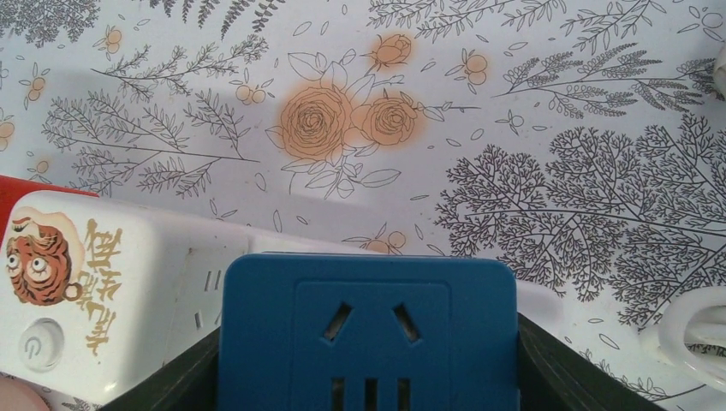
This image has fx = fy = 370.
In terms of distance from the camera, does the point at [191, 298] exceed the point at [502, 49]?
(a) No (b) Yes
a
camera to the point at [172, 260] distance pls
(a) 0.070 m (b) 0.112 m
b
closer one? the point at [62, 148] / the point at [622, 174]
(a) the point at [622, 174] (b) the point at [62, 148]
a
